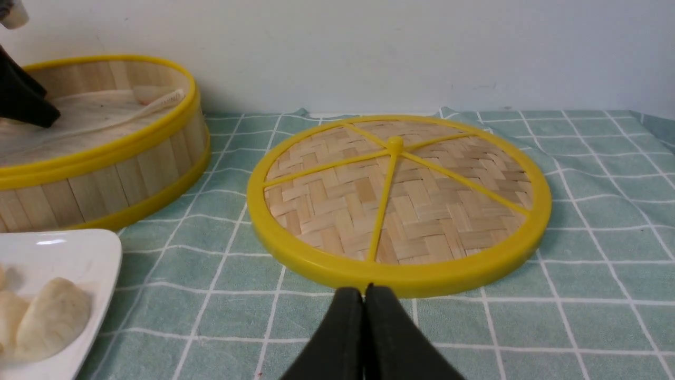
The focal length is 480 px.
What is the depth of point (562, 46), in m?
0.529
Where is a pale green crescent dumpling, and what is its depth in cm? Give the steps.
Pixel: (55, 320)
Edge pixels: (27, 307), (70, 342)
Apparent size = √((70 - 27)² + (342 - 307)²) = 55 px
True size ≈ 3.3 cm
Depth = focal length × true size / apparent size = 480 × 3.3 / 55 = 28.8 cm
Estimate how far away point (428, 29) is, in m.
0.525
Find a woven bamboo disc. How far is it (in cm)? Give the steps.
Pixel: (399, 201)
Edge pixels: (249, 206), (550, 206)
Apparent size = 550 - 249 = 301 px
True size ≈ 24.0 cm
Depth = focal length × true size / apparent size = 480 × 24.0 / 301 = 38.3 cm
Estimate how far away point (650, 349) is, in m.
0.286
